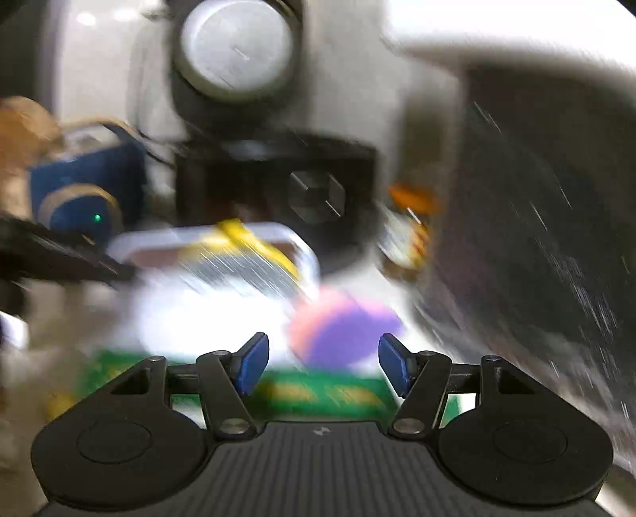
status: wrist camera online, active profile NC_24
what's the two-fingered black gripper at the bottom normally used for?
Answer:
grabbing and holding things
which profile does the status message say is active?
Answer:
the active profile is NC_24.
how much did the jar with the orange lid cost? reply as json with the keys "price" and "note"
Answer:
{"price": null, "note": "can't tell the price from a photo"}
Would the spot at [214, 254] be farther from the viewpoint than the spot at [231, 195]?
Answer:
nope
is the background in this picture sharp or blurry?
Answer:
the background is quite blurry, with streaky smears that look like motion blur.
